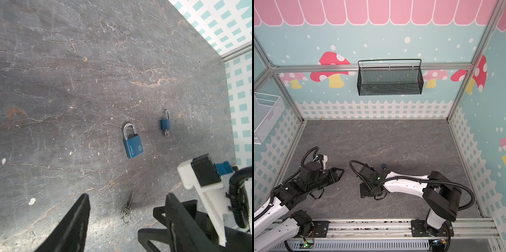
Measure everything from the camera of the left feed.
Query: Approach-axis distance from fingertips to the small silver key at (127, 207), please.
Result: 0.108 m.
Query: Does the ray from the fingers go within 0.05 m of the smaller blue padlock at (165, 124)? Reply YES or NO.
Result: NO.
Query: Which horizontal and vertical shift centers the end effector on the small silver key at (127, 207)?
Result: 0.004 m to the right and 0.166 m down.
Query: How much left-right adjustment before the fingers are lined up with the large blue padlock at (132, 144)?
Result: 0.016 m to the right.
